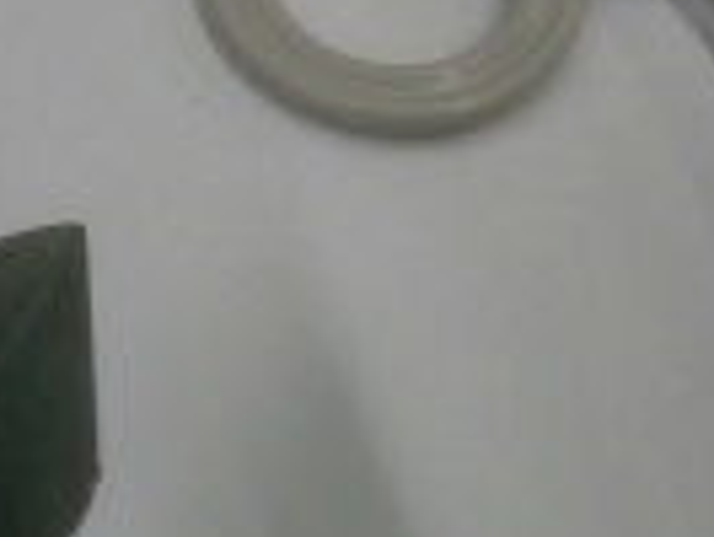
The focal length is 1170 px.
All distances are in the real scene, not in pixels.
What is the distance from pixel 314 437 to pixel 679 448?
2.13 inches

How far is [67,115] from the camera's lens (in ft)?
0.592

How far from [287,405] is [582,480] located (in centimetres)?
4.4

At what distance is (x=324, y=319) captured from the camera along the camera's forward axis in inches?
6.84

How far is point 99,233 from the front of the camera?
17.4cm

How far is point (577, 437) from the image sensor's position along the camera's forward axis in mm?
172

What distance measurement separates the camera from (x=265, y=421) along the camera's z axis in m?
0.166

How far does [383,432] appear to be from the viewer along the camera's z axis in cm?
16.8

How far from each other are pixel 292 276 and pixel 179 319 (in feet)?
0.060

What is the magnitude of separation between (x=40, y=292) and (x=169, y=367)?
8.1 cm

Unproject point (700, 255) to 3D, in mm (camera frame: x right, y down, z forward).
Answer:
(55, -2, 188)

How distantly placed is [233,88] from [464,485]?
7.2 cm

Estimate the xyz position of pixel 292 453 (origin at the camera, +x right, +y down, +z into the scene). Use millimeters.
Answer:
(-9, 26, 165)

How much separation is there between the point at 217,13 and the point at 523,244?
0.204 feet

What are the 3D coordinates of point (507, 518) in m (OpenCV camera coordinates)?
(0.021, 0.035, 0.166)

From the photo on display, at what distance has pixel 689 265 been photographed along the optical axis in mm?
187

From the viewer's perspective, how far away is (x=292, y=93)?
185mm

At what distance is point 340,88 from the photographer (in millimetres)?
186
